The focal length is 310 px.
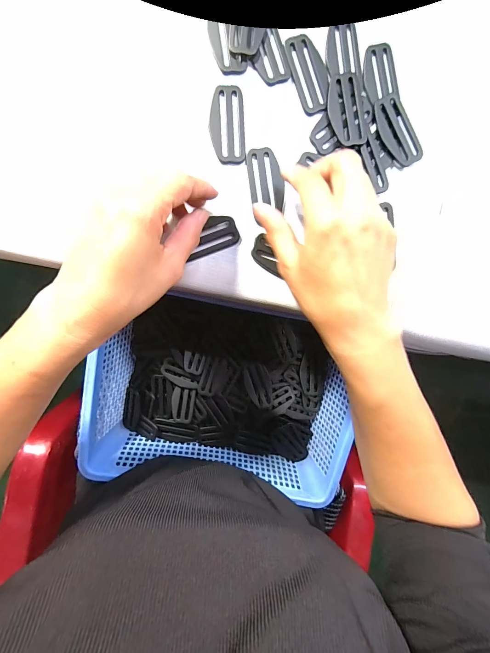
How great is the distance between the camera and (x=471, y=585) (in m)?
0.215

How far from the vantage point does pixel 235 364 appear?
38.8 cm

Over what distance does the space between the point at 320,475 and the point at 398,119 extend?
0.392m

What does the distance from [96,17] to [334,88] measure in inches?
33.92

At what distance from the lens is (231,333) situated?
14.94 inches

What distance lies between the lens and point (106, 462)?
36.1 centimetres

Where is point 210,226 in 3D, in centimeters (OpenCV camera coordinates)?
(-2.9, -8.4, 25.6)

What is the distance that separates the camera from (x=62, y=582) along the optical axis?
0.514 feet

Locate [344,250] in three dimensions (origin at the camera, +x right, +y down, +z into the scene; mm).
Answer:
(60, -45, 184)

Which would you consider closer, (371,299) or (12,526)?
(371,299)

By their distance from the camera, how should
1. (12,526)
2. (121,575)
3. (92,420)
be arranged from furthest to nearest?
1. (12,526)
2. (92,420)
3. (121,575)

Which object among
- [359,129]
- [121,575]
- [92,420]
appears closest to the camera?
[121,575]

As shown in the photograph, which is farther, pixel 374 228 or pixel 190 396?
pixel 190 396

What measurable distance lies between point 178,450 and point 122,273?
0.953 feet

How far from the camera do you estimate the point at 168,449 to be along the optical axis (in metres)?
0.394

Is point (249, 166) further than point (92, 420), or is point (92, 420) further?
point (92, 420)

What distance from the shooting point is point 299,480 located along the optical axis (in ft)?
1.300

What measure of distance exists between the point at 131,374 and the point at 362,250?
1.088 ft

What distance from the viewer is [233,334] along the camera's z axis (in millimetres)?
380

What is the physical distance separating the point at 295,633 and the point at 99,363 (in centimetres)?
27.1

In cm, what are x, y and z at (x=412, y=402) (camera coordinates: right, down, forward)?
(12.2, 5.6, 22.4)

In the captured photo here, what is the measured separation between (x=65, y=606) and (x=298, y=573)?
0.121 m

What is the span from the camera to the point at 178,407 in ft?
1.277
